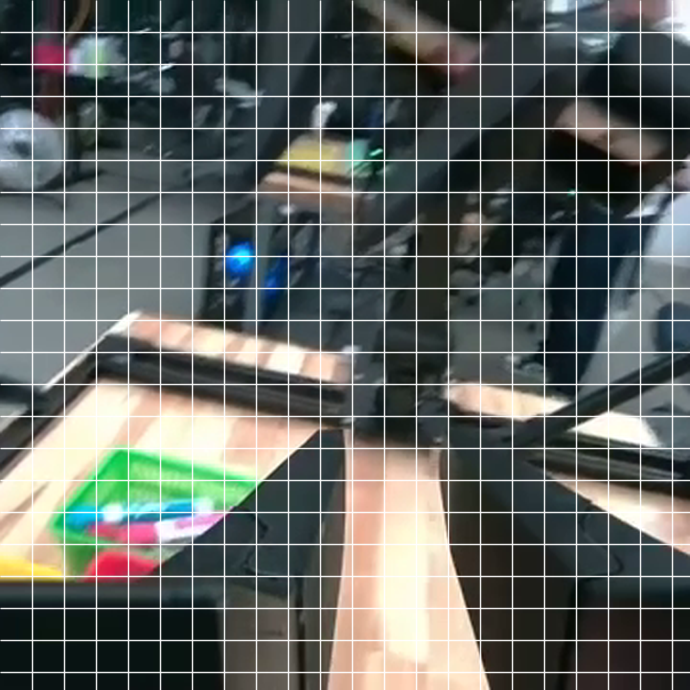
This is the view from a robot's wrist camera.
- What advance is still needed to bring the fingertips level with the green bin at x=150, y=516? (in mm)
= 313
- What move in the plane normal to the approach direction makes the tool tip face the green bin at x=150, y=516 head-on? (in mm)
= left by 160 and down by 231
